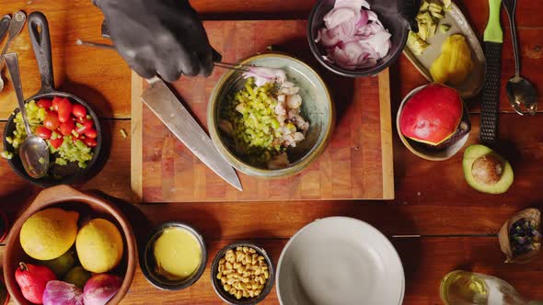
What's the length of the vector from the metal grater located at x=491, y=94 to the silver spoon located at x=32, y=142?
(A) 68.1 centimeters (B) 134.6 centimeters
(A)
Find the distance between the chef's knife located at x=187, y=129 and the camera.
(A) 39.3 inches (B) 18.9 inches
(A)
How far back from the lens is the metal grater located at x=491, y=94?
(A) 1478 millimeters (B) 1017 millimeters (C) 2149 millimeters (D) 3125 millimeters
(B)
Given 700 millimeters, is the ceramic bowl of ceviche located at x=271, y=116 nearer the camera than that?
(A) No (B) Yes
(A)
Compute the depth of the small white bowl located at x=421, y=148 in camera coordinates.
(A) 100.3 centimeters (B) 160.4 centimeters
(A)
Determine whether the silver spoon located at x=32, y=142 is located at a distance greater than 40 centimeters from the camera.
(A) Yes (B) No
(A)
